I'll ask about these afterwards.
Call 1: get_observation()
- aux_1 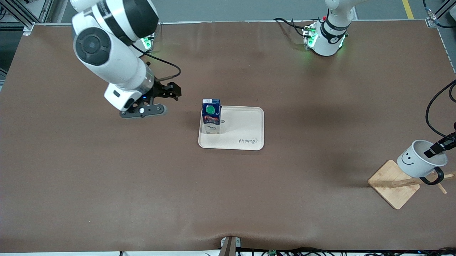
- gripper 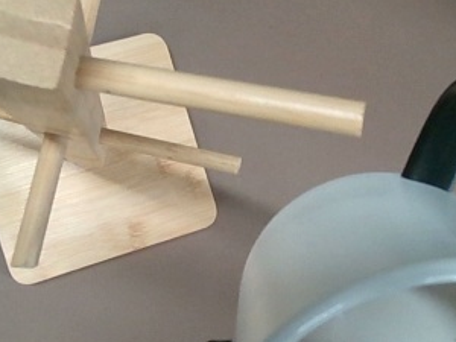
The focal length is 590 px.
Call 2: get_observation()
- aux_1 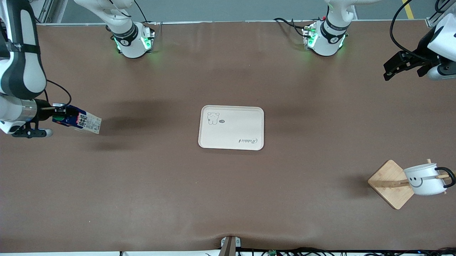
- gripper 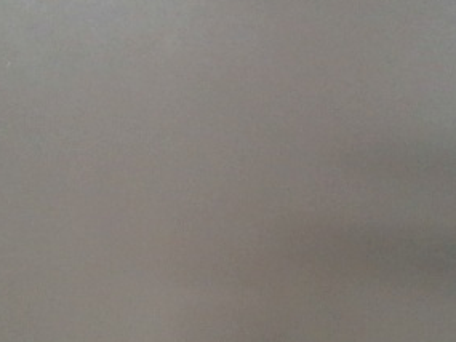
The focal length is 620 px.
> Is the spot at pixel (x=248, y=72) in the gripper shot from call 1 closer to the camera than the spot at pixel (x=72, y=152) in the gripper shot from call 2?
yep
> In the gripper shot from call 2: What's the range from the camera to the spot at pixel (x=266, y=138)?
0.626 m
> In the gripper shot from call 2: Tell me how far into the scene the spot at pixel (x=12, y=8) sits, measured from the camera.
0.611 m
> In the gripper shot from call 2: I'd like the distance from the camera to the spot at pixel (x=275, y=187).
0.635 m
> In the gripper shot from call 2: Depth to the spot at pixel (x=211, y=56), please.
0.613 m
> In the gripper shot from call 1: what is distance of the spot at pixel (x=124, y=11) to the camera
0.478 m
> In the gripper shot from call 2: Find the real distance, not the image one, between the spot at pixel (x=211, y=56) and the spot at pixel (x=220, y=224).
0.172 m
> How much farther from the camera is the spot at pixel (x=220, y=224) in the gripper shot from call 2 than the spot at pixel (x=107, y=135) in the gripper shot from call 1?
0.320 m
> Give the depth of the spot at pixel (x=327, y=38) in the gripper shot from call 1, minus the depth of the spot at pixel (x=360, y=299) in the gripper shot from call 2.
-0.147 m
